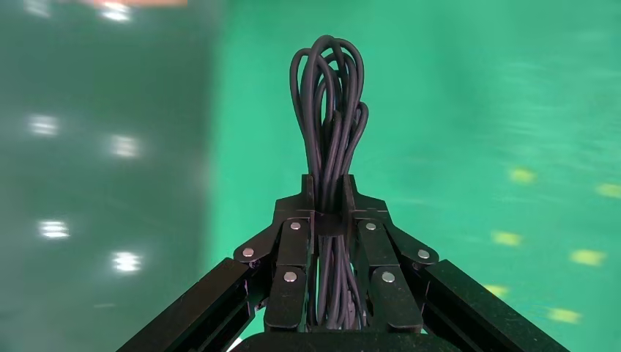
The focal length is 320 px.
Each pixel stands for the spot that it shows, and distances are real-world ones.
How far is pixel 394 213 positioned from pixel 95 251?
48.8 cm

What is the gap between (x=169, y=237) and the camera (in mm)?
455

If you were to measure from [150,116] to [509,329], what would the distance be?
1.454 ft

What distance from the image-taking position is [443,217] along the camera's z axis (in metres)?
0.309

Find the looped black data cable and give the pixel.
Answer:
(329, 110)

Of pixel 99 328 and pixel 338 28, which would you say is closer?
pixel 338 28

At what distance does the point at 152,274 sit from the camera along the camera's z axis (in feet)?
1.594

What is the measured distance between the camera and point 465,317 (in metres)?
0.088

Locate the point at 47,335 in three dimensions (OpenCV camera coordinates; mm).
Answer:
(-498, 294, 598)

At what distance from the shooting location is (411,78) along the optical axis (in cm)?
29.2

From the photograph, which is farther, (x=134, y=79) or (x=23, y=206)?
(x=23, y=206)

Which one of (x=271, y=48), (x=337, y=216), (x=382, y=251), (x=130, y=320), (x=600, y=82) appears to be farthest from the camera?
(x=130, y=320)

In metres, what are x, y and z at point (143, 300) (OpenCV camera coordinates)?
(-0.269, 0.193, 0.506)

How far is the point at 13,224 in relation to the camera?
1.909 ft

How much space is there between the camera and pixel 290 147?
35.2cm

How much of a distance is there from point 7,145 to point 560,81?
785 mm

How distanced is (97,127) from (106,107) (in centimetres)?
3.8

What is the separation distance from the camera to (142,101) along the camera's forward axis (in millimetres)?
416
